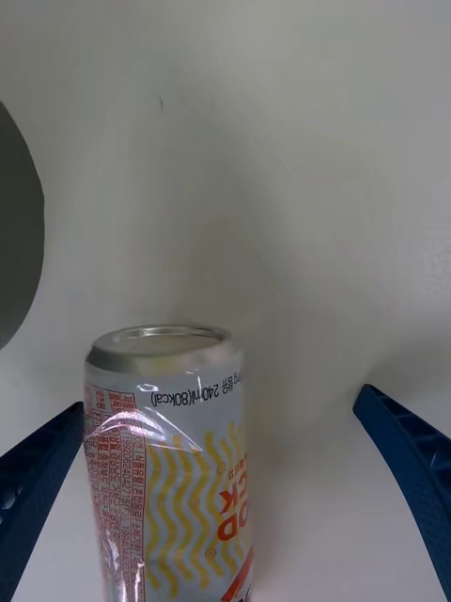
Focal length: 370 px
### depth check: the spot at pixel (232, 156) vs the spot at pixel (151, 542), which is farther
the spot at pixel (232, 156)

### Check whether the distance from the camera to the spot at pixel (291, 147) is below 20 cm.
yes

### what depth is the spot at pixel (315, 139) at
approx. 12.9 cm

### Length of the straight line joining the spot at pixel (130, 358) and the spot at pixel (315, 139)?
approx. 9.7 cm

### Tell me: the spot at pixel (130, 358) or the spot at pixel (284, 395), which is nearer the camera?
the spot at pixel (130, 358)

